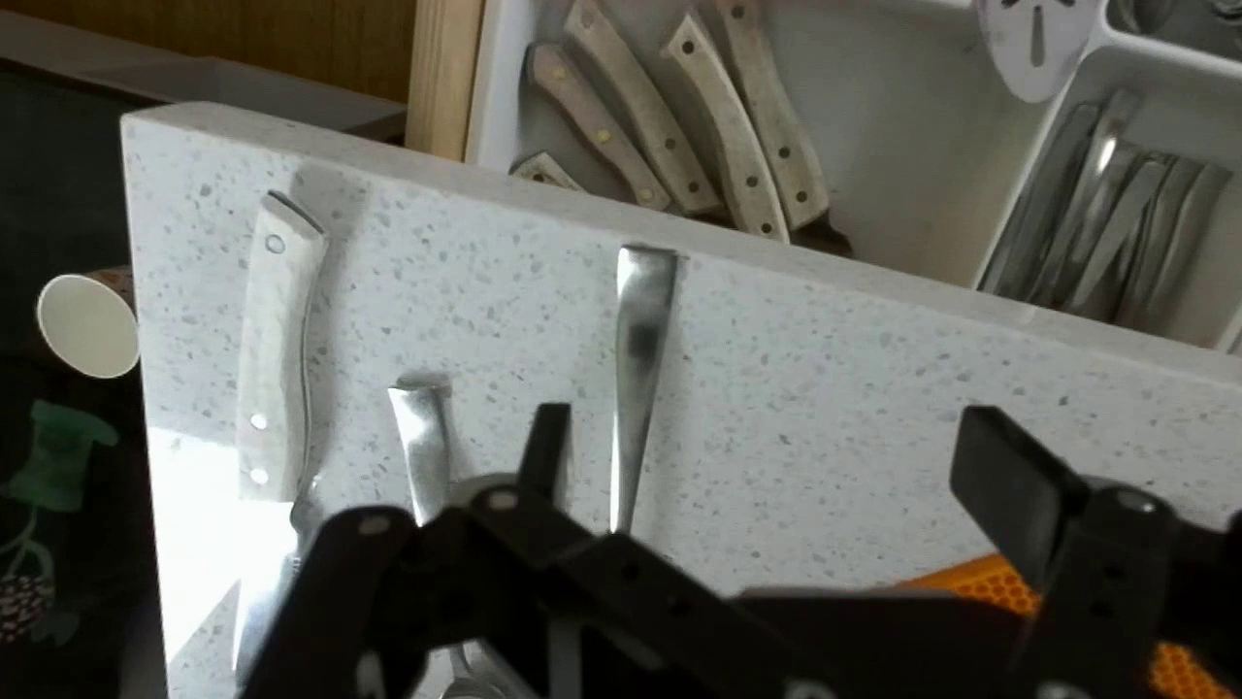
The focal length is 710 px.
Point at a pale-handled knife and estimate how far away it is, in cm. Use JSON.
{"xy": [291, 241], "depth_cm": 21.7}
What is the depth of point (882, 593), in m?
0.097
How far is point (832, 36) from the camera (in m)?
0.329
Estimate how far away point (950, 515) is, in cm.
25.2
